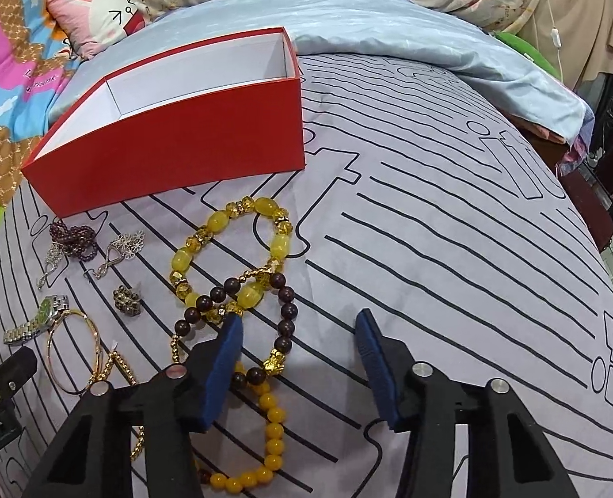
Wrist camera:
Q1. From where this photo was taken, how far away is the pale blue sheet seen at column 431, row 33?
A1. ~14.5 inches

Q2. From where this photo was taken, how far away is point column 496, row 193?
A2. ~6.5 inches

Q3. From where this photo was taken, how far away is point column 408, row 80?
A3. ~10.6 inches

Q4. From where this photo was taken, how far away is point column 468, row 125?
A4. ~8.4 inches

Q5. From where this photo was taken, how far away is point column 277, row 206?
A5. ~6.3 inches

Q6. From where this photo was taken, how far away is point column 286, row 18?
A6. ~15.4 inches

